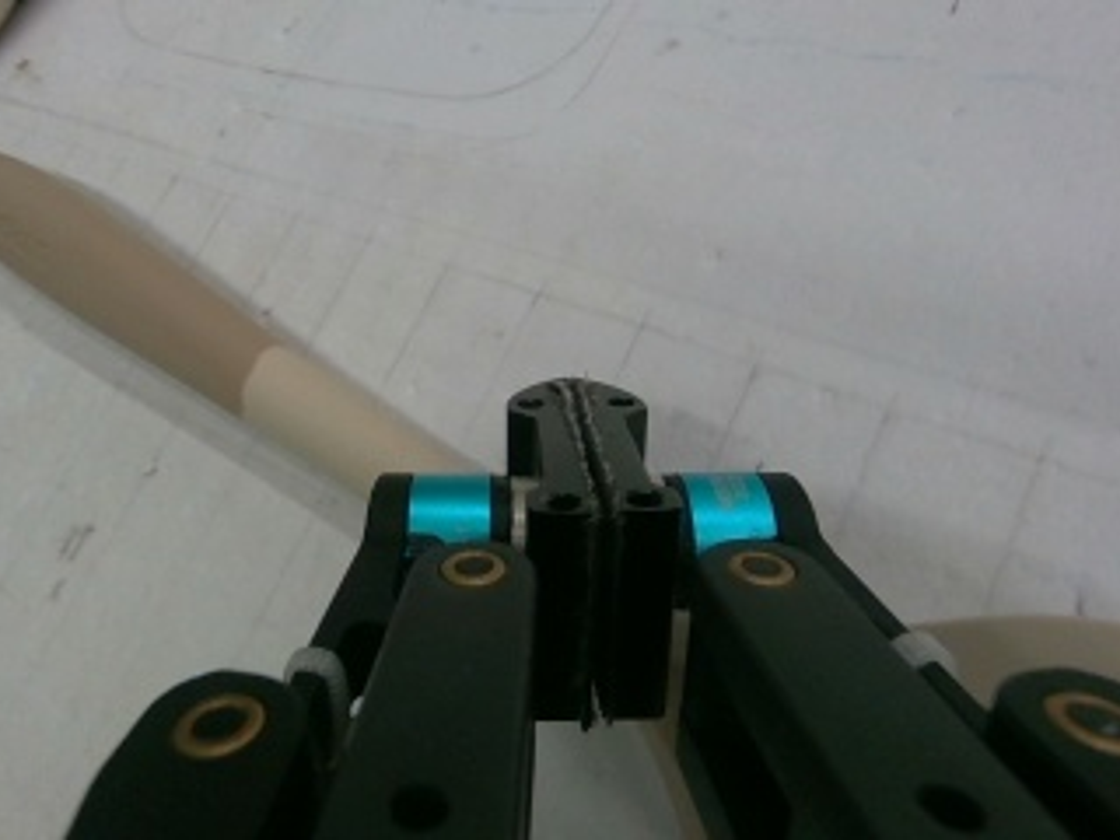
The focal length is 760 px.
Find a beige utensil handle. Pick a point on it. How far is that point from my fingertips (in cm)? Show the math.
Where the fingertips would meet: pixel (551, 462), depth: about 11.2 cm
Beige utensil handle: pixel (54, 236), depth: about 15.8 cm
Ahead = object depth - fingertip depth = 15.8 - 11.2 = 4.6 cm
Right of the fingertips: about -10.0 cm
Down from the fingertips: about -4.5 cm
Straight-line distance = sqrt(ahead^2 + right^2 + down^2) = sqrt(4.6^2 + (-10.0)^2 + (-4.5)^2) = 11.9 cm
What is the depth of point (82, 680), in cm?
13.8
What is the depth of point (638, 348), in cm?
12.4
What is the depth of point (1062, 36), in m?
0.118
